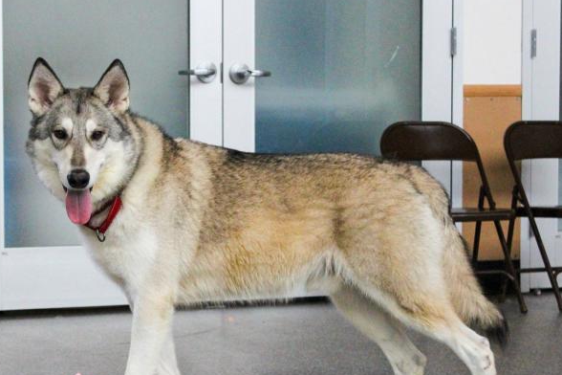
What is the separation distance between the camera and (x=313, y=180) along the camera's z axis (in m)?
3.79

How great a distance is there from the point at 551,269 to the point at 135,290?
136 inches

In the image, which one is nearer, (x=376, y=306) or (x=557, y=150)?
(x=376, y=306)

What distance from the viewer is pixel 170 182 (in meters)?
3.70

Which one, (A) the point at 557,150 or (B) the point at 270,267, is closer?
(B) the point at 270,267

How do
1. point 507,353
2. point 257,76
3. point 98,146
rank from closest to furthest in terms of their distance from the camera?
point 98,146 < point 507,353 < point 257,76

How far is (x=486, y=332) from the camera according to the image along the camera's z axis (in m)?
3.80

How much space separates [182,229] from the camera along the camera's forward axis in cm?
366

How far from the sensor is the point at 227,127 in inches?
248

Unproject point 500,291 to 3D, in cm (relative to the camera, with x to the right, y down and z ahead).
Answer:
(121, 57, 677)

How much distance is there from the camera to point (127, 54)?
6174 mm

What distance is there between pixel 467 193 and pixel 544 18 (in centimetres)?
108

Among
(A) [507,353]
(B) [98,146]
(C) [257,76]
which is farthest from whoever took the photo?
(C) [257,76]

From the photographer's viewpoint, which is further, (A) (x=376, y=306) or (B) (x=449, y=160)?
(B) (x=449, y=160)

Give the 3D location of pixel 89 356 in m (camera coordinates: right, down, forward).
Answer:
(-0.79, 0.69, 4.94)

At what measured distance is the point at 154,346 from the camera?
11.5 ft

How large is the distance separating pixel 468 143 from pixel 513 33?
0.82m

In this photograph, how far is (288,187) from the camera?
3.78 meters

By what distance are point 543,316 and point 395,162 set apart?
2509 millimetres

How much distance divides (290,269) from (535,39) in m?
3.62

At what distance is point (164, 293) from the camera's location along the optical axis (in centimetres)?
357

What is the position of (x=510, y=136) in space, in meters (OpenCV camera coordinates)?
(1.23, -0.27, 6.59)

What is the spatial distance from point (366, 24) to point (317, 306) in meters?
1.55
